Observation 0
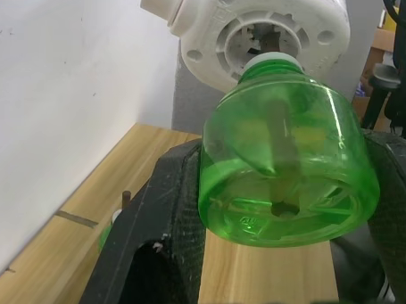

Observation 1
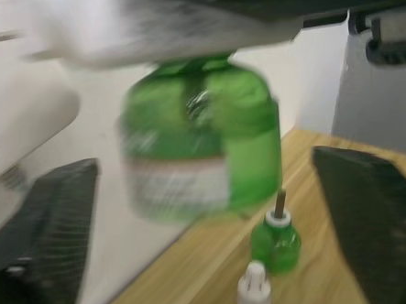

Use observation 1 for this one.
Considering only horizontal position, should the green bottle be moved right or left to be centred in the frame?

Left.

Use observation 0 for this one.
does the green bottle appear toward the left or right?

Right.

